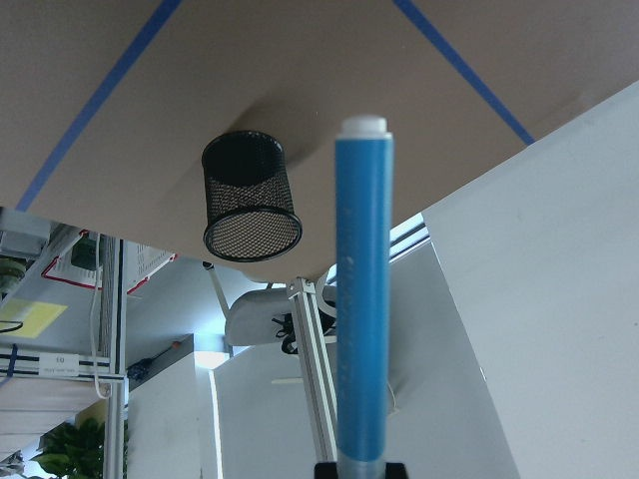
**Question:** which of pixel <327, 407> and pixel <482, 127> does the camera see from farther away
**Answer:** Pixel <327, 407>, it's more distant.

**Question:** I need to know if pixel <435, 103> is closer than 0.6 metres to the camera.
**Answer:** Yes.

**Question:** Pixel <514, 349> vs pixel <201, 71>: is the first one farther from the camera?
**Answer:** Yes.

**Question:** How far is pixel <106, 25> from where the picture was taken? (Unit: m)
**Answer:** That's 0.328 metres.

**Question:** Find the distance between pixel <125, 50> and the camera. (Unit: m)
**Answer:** About 0.347 metres from the camera.

